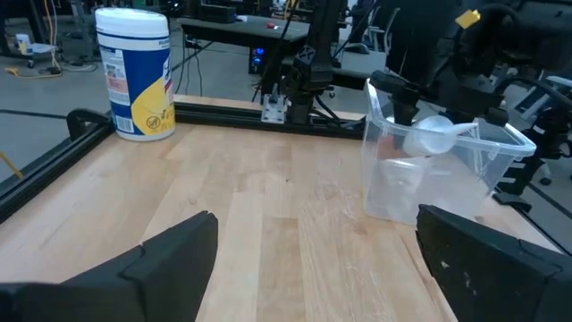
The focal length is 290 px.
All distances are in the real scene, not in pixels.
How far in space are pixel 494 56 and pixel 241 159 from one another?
15.34 inches

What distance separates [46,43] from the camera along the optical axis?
3.491m

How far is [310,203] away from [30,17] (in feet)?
15.057

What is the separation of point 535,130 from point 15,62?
4797 mm

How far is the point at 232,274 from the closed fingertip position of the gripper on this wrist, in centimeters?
23.3

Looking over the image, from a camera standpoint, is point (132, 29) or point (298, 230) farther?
point (132, 29)

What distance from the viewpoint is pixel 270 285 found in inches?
11.89

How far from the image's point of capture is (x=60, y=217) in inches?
13.61

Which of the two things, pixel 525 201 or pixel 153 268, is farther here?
pixel 525 201

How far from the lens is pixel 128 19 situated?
1.429 ft

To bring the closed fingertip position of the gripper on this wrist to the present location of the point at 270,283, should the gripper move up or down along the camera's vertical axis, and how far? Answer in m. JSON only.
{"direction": "down", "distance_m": 0.107}

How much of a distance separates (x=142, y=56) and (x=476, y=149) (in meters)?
0.494

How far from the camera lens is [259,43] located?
1.014 meters

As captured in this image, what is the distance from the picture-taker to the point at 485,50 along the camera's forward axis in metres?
0.327

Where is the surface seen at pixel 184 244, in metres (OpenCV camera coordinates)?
(-0.028, 0.022, 0.078)

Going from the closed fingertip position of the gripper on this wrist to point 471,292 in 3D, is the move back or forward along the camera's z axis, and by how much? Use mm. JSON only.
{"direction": "back", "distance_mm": 32}

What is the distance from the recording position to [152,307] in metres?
0.064

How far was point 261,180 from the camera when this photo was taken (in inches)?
18.51

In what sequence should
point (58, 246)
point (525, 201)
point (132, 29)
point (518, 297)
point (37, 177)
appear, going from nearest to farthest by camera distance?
point (518, 297)
point (58, 246)
point (37, 177)
point (132, 29)
point (525, 201)

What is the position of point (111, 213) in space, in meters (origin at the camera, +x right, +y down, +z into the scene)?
(-0.224, 0.062, 0.364)

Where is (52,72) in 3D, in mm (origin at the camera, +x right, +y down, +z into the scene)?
(-2682, -1044, 3253)

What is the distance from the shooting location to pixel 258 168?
0.499 m

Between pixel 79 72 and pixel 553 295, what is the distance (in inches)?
170.01

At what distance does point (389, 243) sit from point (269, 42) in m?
0.838

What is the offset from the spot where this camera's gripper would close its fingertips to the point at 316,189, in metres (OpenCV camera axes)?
(0.036, 0.021, 0.356)

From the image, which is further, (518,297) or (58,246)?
(58,246)

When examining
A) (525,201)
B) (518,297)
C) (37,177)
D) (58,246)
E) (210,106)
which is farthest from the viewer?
(210,106)
